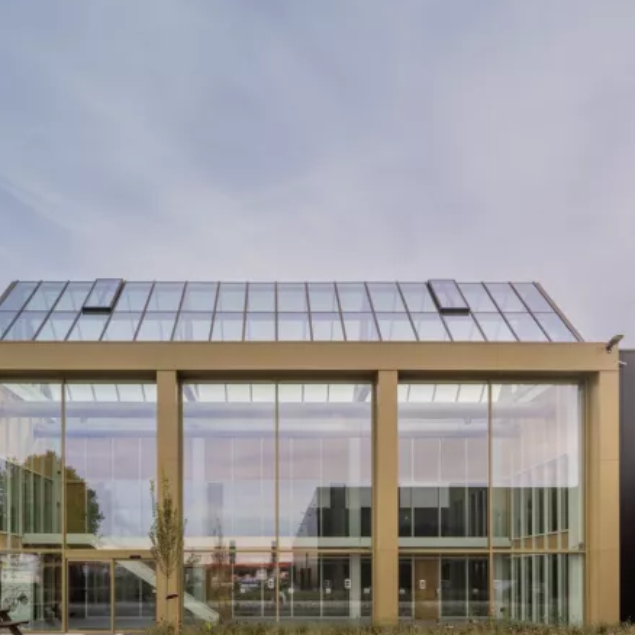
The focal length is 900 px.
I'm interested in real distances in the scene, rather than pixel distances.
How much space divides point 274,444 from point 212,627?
5574 millimetres

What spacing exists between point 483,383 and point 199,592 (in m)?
9.21

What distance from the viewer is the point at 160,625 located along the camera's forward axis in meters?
19.4

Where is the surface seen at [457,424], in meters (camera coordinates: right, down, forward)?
(3.68, 2.82, 23.71)

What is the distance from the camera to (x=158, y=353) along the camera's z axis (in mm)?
23053

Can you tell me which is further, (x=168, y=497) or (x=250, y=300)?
(x=250, y=300)

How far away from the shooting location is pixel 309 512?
2325 cm

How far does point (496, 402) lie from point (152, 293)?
10.4m

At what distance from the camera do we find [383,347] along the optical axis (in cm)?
2328

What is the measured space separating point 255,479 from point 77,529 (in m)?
4.76

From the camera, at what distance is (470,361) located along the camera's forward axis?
23.2 m

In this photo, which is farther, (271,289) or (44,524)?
(271,289)

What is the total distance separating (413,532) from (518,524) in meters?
2.77

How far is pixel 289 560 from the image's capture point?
75.5ft

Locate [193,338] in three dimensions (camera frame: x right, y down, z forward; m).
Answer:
(-3.34, 0.58, 24.05)

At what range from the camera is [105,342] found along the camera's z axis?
75.5 feet

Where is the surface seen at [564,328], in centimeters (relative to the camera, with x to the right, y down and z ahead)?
(676, 31, 2487)

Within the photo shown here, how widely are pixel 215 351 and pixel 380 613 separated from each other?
784 centimetres

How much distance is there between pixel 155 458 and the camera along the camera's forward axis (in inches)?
907

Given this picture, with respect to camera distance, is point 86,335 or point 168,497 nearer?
point 168,497

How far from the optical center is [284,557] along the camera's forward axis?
23.0 metres
